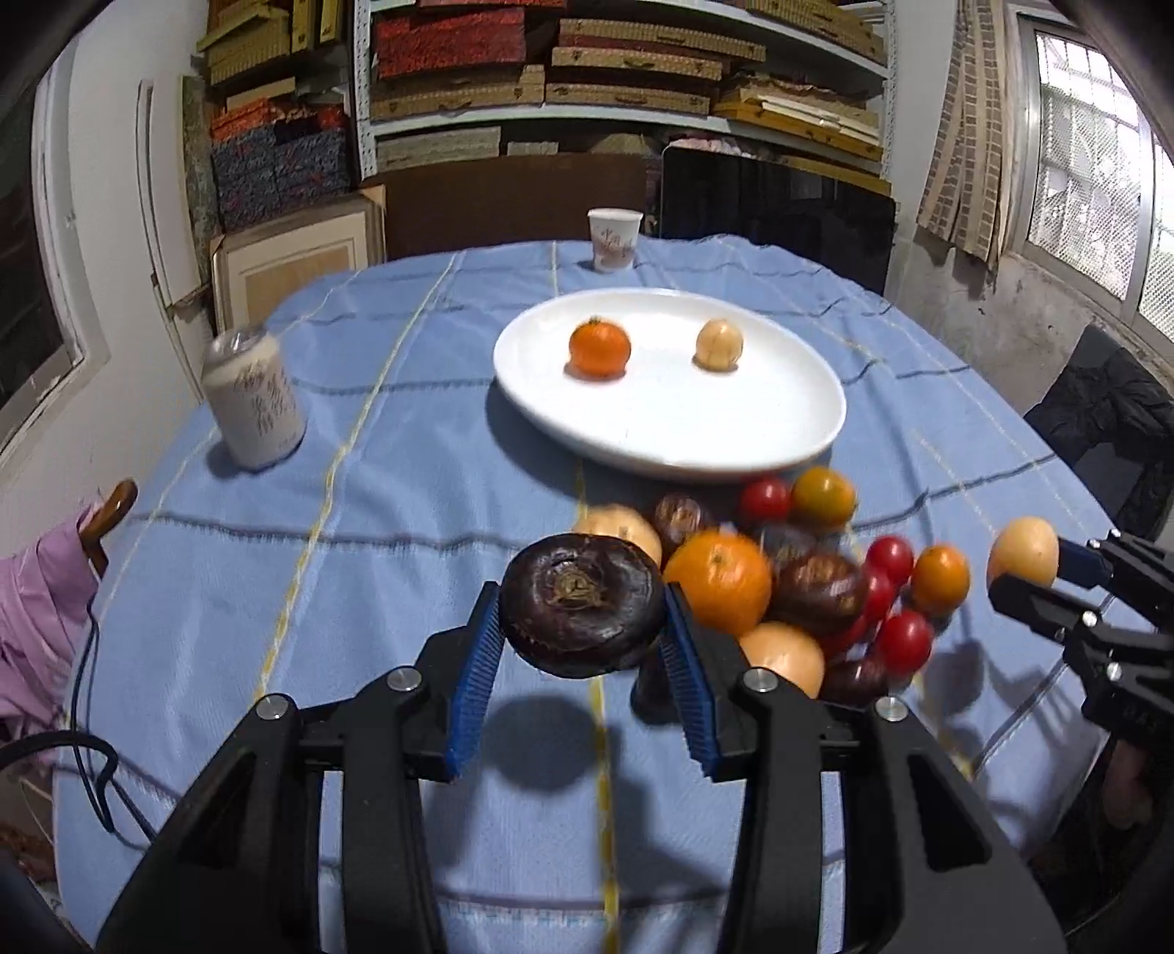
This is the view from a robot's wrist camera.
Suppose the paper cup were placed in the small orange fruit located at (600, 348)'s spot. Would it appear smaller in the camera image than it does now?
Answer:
no
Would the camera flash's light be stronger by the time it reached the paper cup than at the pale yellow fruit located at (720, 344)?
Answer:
no
